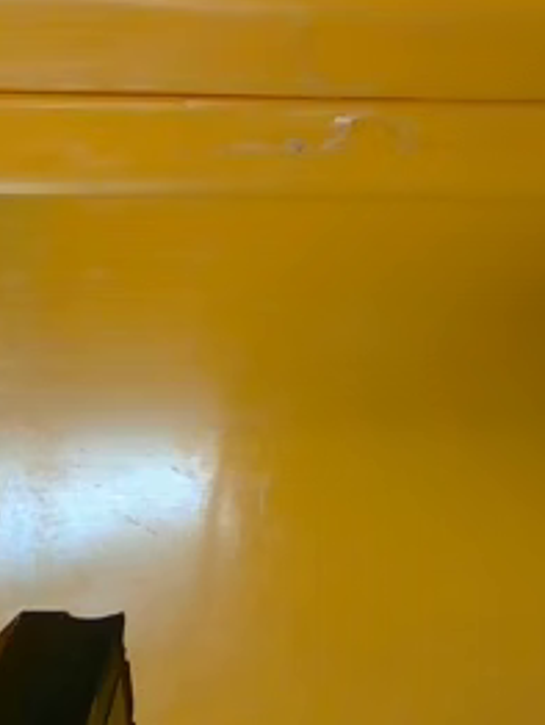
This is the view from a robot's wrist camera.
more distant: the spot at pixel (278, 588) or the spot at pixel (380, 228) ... The spot at pixel (278, 588)
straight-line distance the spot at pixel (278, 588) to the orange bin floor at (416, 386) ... 6.4 cm
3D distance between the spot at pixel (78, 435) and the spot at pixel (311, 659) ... 8.3 cm
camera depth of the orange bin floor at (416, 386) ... 24.2 cm
